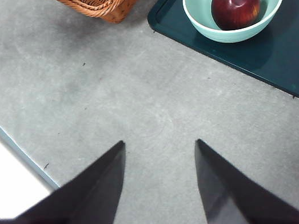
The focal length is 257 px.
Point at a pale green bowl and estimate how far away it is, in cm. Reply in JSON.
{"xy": [200, 7], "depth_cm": 36.4}
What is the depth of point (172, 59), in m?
0.37
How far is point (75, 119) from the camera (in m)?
0.37
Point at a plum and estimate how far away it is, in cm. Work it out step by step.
Pixel: (235, 4)
Endpoints: (211, 4), (259, 4)
Span in pixels = 259 - 211 = 48 px
Physical span ≈ 6.0 cm
Distance = focal length × physical span / span in pixels = 257 × 6.0 / 48 = 32.1 cm
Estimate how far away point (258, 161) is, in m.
0.29
